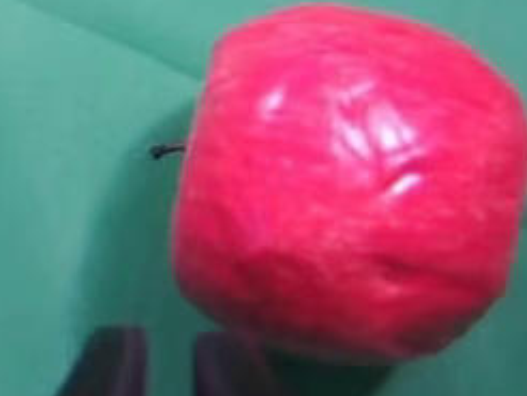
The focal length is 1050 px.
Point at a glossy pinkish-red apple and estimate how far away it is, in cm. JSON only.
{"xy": [350, 210], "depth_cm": 19.2}
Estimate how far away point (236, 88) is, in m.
0.206
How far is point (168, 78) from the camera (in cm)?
27.6
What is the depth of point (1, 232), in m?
0.269
